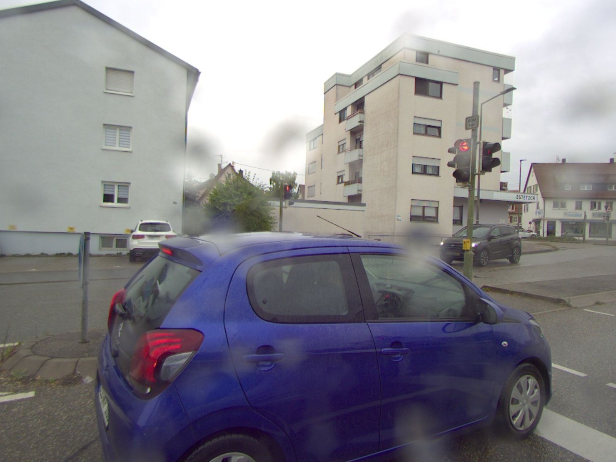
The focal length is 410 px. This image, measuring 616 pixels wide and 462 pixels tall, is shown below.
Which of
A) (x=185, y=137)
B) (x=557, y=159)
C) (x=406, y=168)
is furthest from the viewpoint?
(x=557, y=159)

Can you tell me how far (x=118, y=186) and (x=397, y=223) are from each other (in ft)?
61.0

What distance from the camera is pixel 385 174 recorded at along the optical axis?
30.5 m

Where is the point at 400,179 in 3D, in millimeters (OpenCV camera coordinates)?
(6663, -3558, 29690)

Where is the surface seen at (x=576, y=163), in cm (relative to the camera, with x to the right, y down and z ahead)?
(4636, -1123, 7246)

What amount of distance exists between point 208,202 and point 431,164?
19129 mm

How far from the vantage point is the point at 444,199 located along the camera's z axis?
31031mm

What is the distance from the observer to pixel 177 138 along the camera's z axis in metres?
20.4

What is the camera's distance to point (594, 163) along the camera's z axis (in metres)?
71.8

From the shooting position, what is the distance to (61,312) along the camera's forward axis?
60.7 feet

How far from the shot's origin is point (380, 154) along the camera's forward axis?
103 ft

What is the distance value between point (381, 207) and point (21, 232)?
22483 millimetres

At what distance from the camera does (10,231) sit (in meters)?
17.9

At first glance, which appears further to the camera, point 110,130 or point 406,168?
point 406,168

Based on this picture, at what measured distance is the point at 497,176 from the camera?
35169 mm

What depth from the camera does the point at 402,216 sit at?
29.8 meters

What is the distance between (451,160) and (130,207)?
16.3 metres

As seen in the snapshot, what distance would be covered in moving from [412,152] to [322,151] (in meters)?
13.4

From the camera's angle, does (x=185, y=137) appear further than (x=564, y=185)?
No

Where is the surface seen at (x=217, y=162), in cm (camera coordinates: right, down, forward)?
(-1515, -1100, 6795)

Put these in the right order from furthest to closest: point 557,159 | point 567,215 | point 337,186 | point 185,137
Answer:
1. point 557,159
2. point 567,215
3. point 337,186
4. point 185,137

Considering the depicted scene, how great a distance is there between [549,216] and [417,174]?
50.4m

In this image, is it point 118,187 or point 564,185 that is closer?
point 118,187
